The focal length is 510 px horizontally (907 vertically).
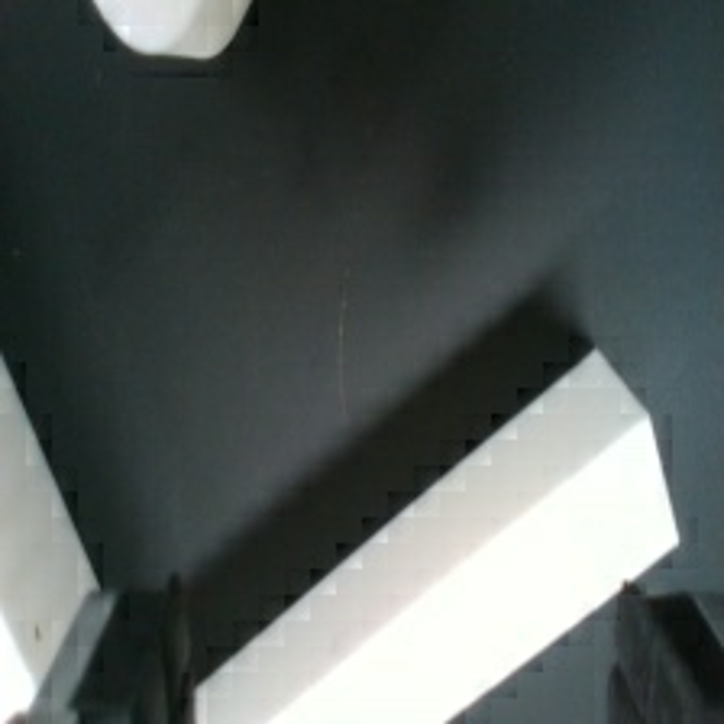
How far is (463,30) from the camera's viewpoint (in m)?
0.131

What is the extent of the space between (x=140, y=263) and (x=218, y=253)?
0.022 meters

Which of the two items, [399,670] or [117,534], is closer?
[399,670]

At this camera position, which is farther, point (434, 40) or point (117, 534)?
point (117, 534)

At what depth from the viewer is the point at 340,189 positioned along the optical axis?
138mm

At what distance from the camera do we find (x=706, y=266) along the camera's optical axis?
139 millimetres

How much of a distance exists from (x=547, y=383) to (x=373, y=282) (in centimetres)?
5.2

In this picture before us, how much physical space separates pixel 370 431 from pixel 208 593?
0.059 metres

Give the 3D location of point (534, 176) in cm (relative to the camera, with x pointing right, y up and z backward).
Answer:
(4.5, 2.7, -13.6)

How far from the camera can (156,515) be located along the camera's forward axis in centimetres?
15.5

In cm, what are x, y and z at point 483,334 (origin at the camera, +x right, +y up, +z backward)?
(3.3, 0.3, -14.4)

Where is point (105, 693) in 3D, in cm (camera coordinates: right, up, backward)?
(-3.4, -2.5, -6.6)

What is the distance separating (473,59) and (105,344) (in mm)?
111

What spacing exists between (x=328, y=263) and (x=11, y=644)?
0.312 feet

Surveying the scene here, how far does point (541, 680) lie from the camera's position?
16.2 centimetres

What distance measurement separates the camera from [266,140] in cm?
13.6

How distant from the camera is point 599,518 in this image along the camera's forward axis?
12.3 cm

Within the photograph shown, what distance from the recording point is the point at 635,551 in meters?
0.124

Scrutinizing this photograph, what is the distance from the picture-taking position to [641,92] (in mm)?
132

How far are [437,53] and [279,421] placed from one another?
0.072 meters

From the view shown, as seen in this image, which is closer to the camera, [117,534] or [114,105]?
[114,105]
